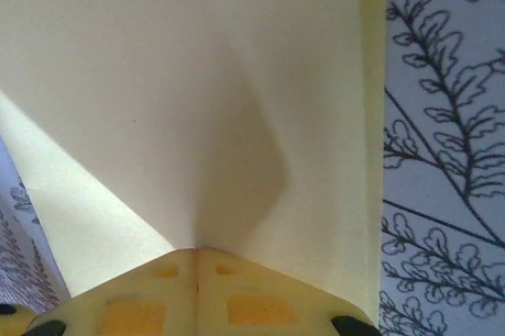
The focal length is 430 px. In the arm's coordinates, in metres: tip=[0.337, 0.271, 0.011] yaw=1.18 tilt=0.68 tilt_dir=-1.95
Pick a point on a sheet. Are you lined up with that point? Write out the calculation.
Sheet: at (134, 63)
Spot straight below the gripper: (201, 265)
Gap right in the image ≈ -0.014 m
Gap up in the image ≈ 0.045 m
Image right, in the arm's axes = (cos(yaw), sin(yaw)) = (cos(1.18), sin(1.18)) = (0.381, 0.925)
Image up, in the arm's axes = (-sin(yaw), cos(yaw)) = (-0.925, 0.381)
Move = gap right * image right + gap up * image up = -0.014 * (0.381, 0.925) + 0.045 * (-0.925, 0.381) = (-0.047, 0.004) m
Target = tip + move = (0.337, 0.271) + (-0.047, 0.004) = (0.290, 0.275) m
Length of the move = sqrt((-0.047)^2 + 0.004^2) = 0.047 m
Lined up (within 0.02 m)? 0.047 >= 0.02, so no
